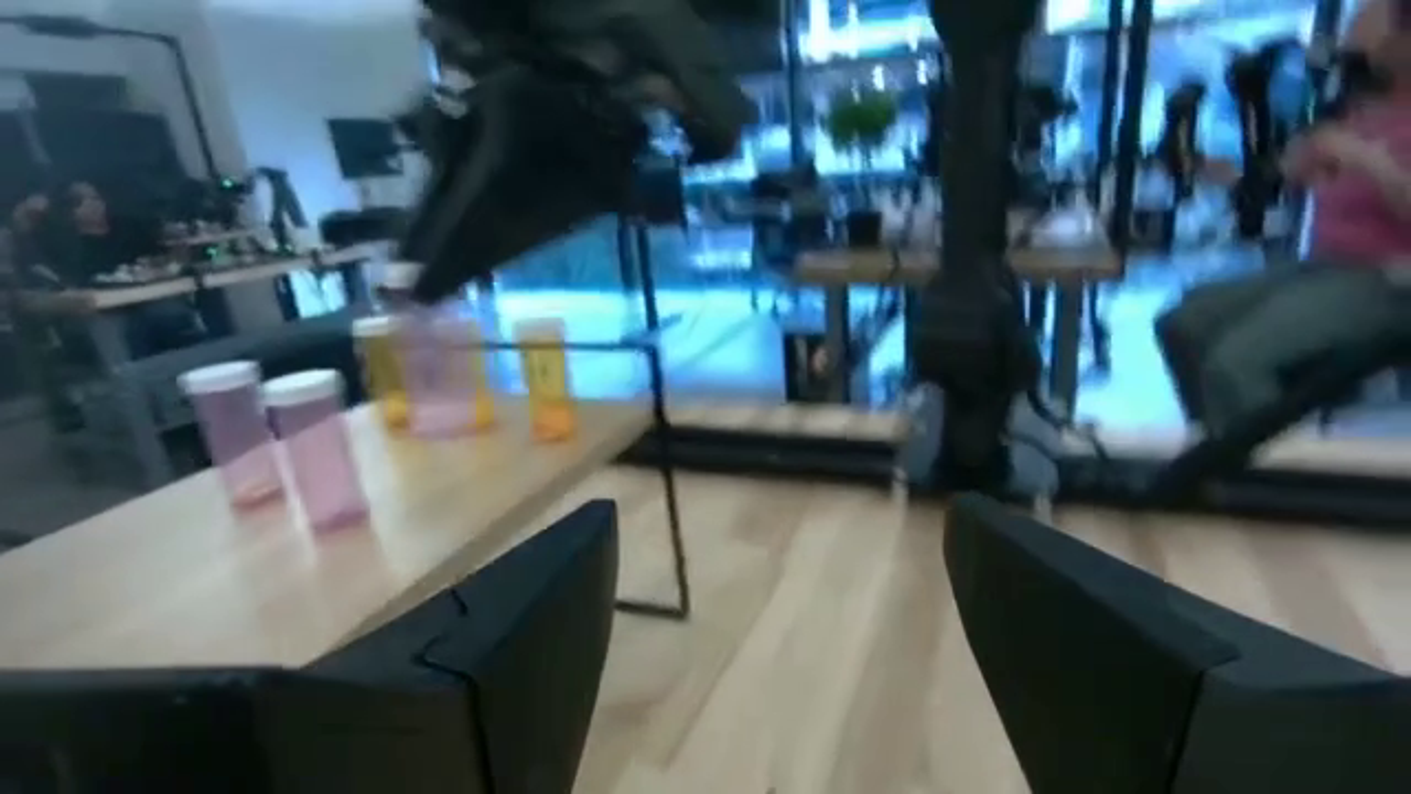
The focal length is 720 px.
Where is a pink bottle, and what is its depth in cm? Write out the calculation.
Location: (300, 395)
Edges: (300, 373), (331, 528)
Span in pixels = √((331 - 300)² + (528 - 373)²) = 158 px
True span ≈ 6.4 cm
Distance from the camera = focal length · true span / span in pixels = 720 · 6.4 / 158 = 29.2 cm
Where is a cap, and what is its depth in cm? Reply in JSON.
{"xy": [228, 376], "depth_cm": 30.1}
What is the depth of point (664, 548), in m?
0.544
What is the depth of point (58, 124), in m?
3.014
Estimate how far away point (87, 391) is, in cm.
287.2
